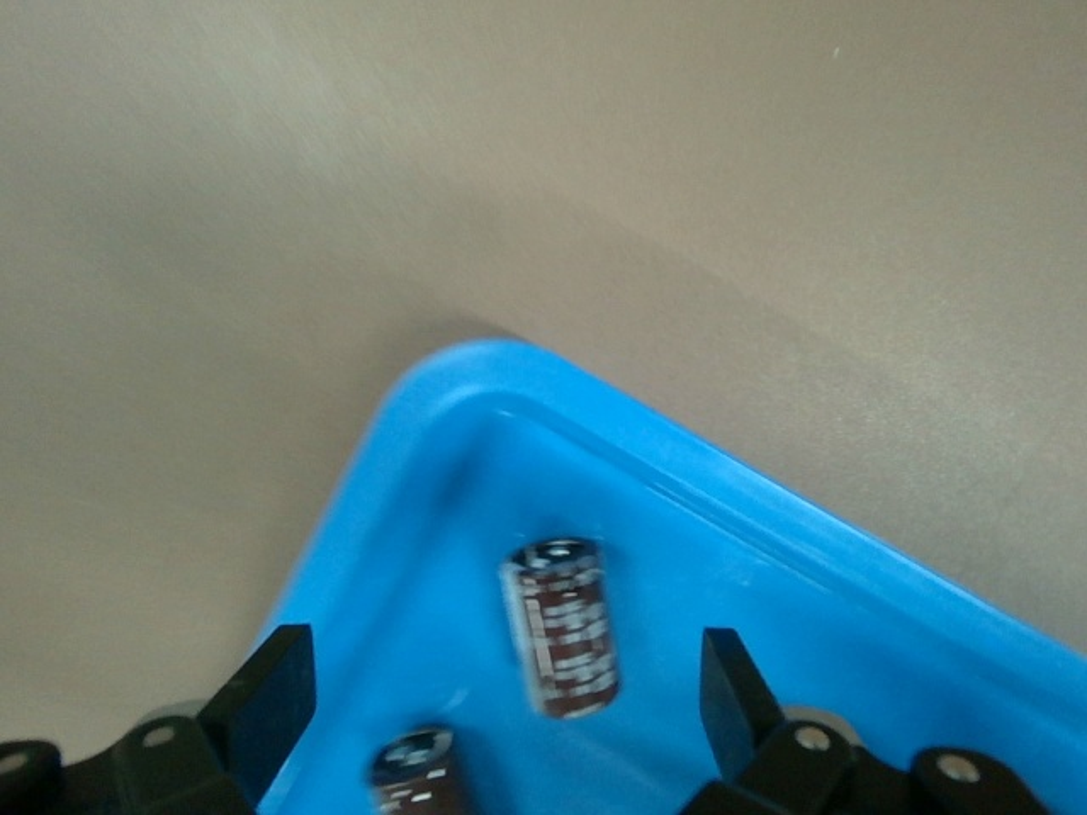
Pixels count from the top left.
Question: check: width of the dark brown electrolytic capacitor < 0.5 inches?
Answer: no

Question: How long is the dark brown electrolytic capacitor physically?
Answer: roughly 2.0 inches

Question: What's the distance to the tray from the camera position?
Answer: roughly 7.8 inches

